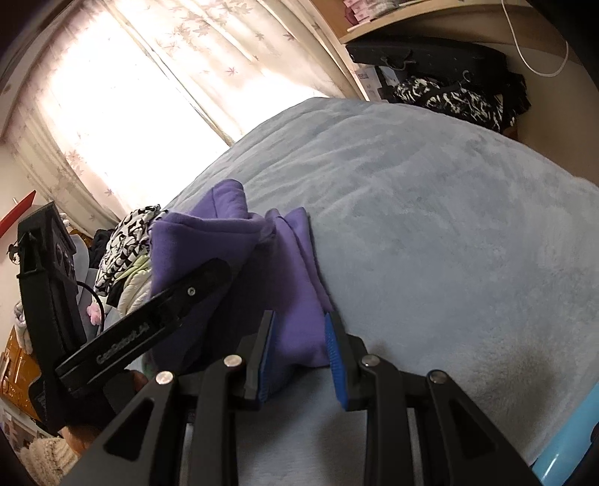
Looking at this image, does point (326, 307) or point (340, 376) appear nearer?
point (340, 376)

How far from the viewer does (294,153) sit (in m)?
0.562

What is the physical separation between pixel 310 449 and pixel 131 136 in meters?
1.679

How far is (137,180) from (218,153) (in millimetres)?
616

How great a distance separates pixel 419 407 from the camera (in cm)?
6.1

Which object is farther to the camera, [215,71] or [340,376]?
[215,71]

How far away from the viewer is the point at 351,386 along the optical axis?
6.8 cm

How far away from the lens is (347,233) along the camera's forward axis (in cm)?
27.1

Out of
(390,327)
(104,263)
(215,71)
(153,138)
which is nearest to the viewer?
(390,327)

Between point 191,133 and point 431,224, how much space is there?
1.421m

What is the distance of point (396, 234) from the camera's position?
22.6cm

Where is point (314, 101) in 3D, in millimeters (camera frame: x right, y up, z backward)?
(68, 743, -904)

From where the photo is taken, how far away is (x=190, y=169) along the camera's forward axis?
1.286 meters

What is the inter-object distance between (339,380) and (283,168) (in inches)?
21.39

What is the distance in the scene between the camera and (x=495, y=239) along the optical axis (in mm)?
147

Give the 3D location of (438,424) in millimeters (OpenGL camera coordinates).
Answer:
(40, -49, -44)

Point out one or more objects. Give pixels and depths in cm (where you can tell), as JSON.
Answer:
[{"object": "sweatshirt", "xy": [292, 284], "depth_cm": 21.4}, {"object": "curtain", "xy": [123, 112]}]

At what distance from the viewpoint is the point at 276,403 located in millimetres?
172
